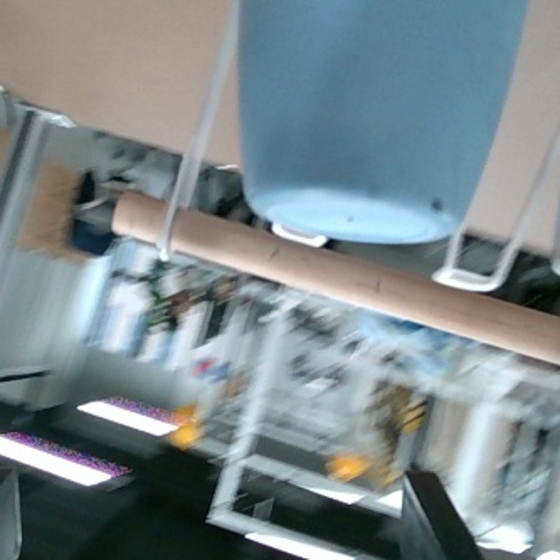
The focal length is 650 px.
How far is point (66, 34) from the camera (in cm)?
58.6
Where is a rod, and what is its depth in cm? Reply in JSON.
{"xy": [480, 320], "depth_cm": 19.0}
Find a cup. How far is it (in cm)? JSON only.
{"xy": [380, 37], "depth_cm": 12.8}
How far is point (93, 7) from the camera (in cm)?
50.6
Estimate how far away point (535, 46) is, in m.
0.371
